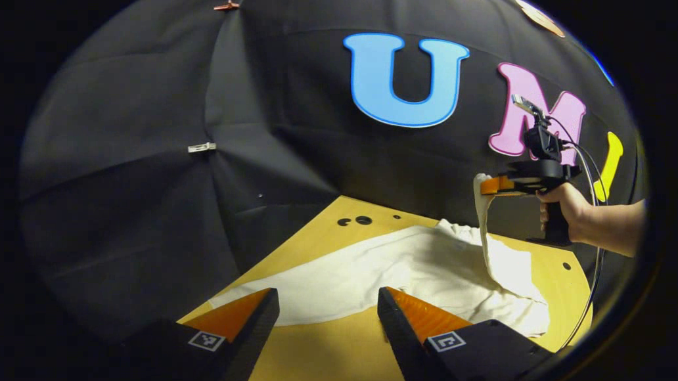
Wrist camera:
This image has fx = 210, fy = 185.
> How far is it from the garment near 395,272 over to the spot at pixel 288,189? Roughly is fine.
I'd say 52 centimeters.
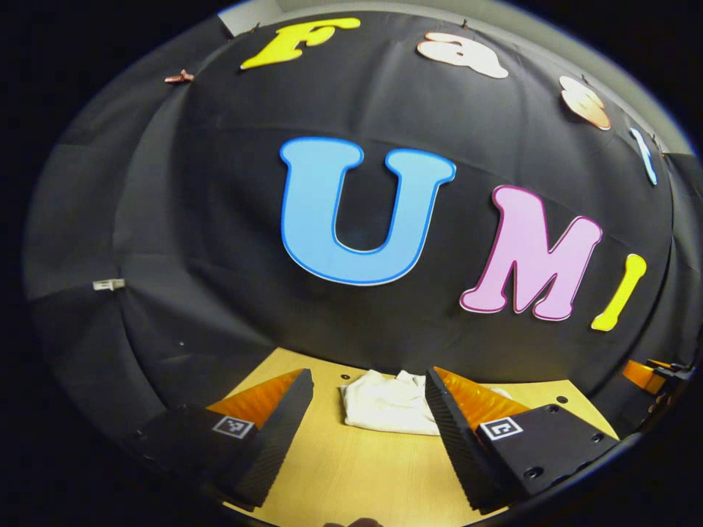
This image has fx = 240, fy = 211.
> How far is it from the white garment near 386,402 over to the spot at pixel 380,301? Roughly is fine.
I'd say 30 centimeters.
